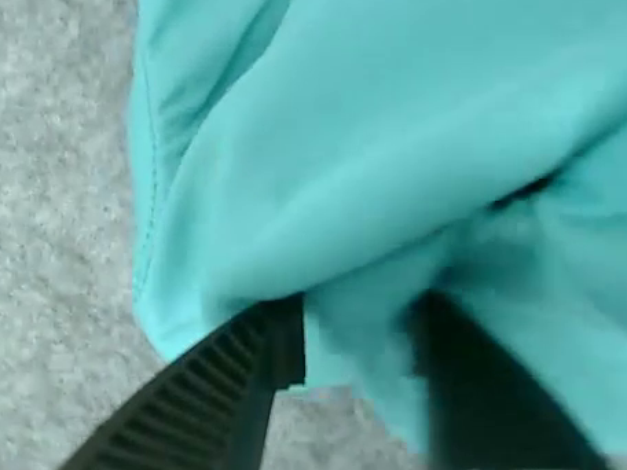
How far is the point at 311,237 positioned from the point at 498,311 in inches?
1.82

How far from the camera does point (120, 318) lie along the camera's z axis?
18.8 cm

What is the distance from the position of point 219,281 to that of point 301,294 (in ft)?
0.06

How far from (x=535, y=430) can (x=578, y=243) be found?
0.154ft

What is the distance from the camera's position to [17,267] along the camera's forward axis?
0.621ft

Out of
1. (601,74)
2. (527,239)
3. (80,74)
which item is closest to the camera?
(601,74)

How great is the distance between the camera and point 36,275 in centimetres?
18.9

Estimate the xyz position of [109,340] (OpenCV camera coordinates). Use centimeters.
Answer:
(-6.1, 3.1, 19.0)

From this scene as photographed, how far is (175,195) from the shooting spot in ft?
0.49

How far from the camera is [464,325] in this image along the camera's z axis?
0.392 ft

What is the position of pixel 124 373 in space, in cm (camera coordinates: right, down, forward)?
(-5.7, 4.1, 19.2)

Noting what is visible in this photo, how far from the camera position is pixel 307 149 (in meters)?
0.13

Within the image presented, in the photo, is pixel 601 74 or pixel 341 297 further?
pixel 341 297

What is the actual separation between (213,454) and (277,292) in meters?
0.05

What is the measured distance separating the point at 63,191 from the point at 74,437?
7.7cm

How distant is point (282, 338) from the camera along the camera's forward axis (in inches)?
4.69

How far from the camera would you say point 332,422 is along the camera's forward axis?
0.19 metres

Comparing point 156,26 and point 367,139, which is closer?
point 367,139

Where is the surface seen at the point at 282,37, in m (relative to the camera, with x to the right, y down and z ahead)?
(-0.007, -0.044, 0.137)

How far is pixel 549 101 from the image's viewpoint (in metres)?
0.11

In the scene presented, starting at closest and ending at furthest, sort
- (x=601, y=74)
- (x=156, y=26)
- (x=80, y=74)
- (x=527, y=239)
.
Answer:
1. (x=601, y=74)
2. (x=527, y=239)
3. (x=156, y=26)
4. (x=80, y=74)

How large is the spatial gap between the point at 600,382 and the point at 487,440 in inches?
2.50

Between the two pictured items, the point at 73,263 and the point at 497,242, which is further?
the point at 73,263
